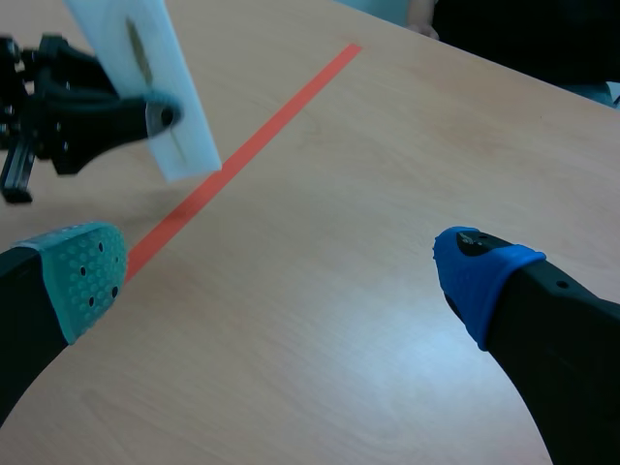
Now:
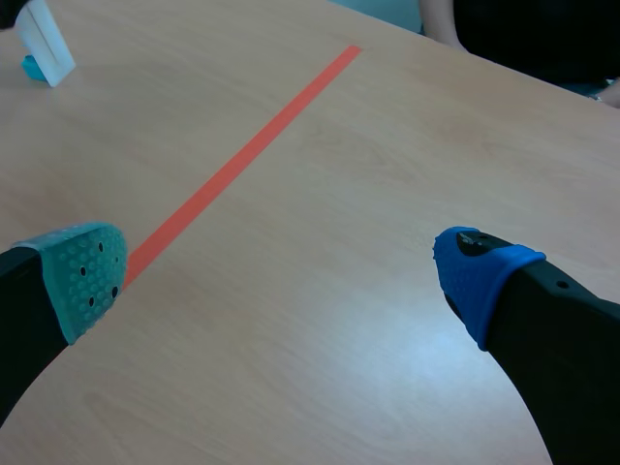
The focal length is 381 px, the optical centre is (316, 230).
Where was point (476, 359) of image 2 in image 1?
[474, 359]
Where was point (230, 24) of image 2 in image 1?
[230, 23]
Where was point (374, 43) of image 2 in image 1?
[374, 41]
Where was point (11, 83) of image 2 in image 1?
hidden
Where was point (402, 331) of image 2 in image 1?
[401, 330]
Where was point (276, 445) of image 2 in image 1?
[273, 443]
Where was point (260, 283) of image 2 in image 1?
[258, 281]
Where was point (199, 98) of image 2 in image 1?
[198, 96]
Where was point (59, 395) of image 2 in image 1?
[57, 393]
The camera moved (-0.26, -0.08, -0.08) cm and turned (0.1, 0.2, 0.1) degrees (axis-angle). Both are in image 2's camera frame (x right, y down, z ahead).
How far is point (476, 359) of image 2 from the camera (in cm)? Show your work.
In image 1: (474, 359)
Lens distortion: small
With the camera's turn undone = (474, 359) rotated by (-0.1, -0.2, -0.1) degrees = (473, 359)
Shift in x = 473 − 476 = -3 px, too small to triangulate
Depth ≈ 31.0 cm
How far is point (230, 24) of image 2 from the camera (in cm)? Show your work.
In image 1: (230, 23)
Lens distortion: small
With the camera's turn undone = (230, 23) rotated by (-0.1, -0.2, -0.1) degrees = (228, 24)
Shift in x = 228 − 230 = -2 px, too small to triangulate
Depth ≈ 55.3 cm
